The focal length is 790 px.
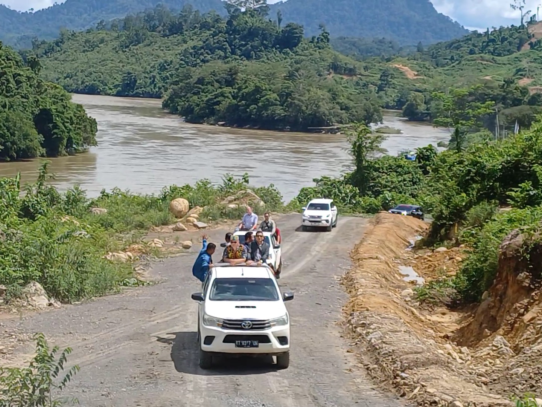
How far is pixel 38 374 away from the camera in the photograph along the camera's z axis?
773 centimetres

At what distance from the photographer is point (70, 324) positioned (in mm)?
13911

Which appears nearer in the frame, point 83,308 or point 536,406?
point 536,406

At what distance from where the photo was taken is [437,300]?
1754 cm

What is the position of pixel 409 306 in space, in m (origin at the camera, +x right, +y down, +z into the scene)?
(3.01, 2.23, 17.24)

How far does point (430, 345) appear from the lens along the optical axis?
1225 centimetres

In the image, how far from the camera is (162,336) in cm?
1304

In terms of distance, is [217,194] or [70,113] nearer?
[217,194]

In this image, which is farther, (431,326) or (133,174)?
(133,174)

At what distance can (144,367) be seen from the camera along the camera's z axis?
1103 cm

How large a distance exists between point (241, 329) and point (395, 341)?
270cm

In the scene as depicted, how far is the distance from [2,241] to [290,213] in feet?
69.4

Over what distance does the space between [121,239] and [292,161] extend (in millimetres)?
42955

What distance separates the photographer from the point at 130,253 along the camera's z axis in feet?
75.5

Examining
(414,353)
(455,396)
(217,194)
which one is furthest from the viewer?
(217,194)

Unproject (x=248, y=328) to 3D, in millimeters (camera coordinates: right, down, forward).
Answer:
(-298, 1683, 10660)

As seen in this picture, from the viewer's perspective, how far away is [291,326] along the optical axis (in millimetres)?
14088

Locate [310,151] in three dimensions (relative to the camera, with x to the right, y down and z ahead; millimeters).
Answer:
(3856, -5118, 77532)

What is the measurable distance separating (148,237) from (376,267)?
9.52 metres

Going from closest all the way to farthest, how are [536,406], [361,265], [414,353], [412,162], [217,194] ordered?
[536,406]
[414,353]
[361,265]
[217,194]
[412,162]

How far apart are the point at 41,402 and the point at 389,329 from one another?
6902 millimetres

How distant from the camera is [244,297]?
11.3 metres

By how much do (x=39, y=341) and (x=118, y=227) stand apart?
20116mm
